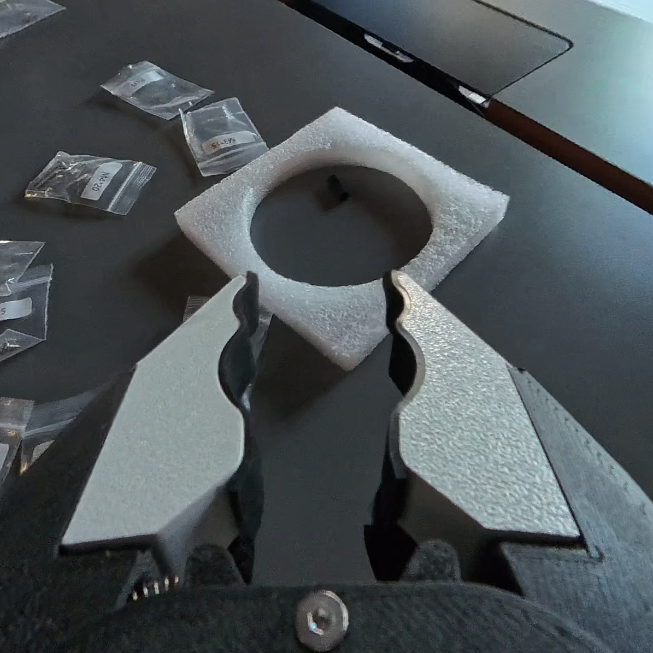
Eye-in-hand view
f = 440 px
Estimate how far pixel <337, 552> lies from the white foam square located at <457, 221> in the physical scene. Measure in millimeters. 147mm
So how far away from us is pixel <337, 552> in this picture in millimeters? 148mm
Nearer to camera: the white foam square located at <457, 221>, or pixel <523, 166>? The white foam square located at <457, 221>
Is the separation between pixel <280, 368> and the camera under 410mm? Yep
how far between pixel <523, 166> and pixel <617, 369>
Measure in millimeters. 124mm
